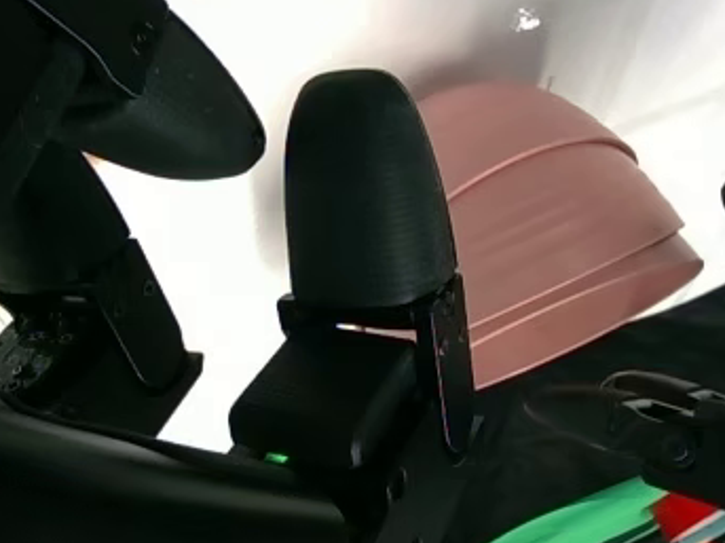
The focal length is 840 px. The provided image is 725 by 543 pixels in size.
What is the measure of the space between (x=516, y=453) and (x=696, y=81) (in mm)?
510

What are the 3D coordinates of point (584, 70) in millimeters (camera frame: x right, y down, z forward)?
(94, -85, 354)

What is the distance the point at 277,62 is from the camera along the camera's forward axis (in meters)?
0.27

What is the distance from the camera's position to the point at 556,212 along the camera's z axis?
27.5 centimetres

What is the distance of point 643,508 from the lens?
87.5 cm

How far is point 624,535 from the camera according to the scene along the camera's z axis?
952 mm

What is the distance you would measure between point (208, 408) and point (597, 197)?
254 millimetres

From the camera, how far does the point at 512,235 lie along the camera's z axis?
0.909 ft

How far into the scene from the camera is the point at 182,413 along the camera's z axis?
43.9 cm

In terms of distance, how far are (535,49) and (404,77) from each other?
0.195 feet

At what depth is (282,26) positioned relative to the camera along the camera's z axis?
257mm

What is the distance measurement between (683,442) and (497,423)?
1.941 ft

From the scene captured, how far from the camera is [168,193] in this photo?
11.52 inches

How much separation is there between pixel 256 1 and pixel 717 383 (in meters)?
0.77

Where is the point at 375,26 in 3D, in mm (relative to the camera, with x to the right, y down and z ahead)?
(4, -80, 276)

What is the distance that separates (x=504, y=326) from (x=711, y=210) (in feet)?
1.15

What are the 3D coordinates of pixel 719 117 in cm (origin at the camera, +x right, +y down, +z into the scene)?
(19.4, -8.4, 45.3)

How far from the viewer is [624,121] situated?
0.41m
